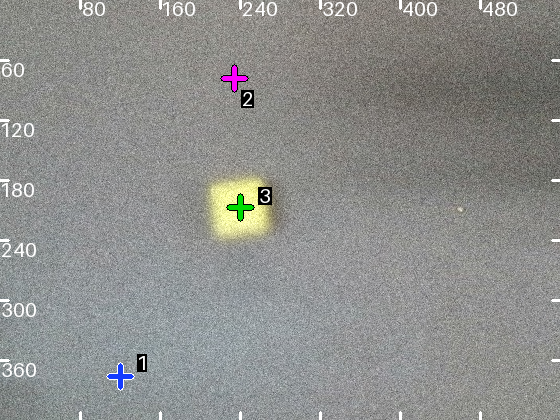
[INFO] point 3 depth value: 0.579 meters
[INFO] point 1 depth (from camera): 0.619 meters
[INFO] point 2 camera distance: 0.648 meters
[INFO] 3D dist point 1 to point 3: 0.204 meters
